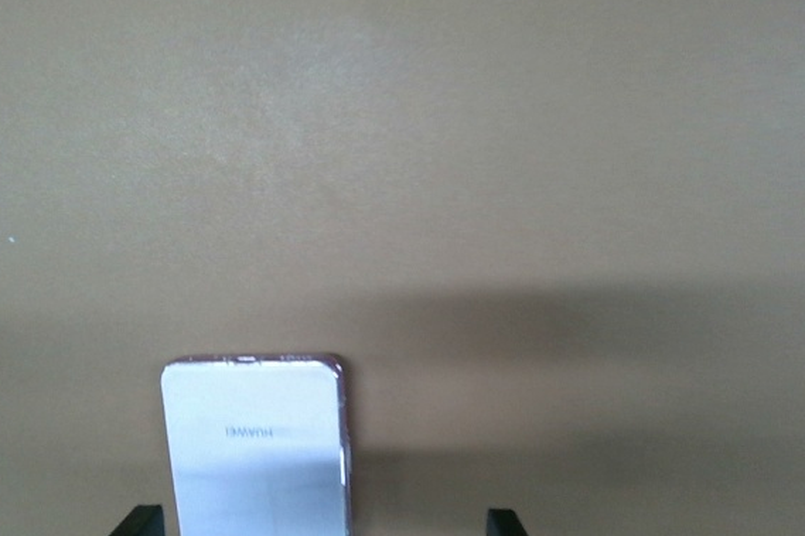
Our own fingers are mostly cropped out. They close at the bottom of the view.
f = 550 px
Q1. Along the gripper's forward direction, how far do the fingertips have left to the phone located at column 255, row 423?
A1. roughly 5.3cm

